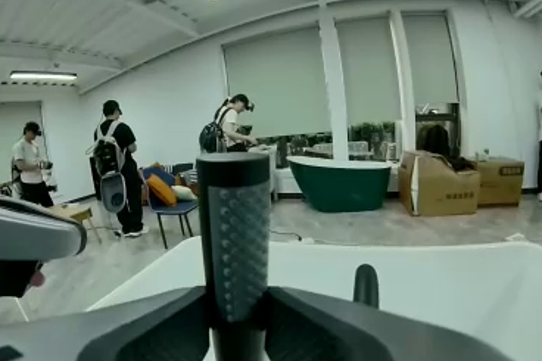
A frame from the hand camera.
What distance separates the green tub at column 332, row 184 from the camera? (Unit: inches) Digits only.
91.4
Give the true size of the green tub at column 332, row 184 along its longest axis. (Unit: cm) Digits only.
101.0
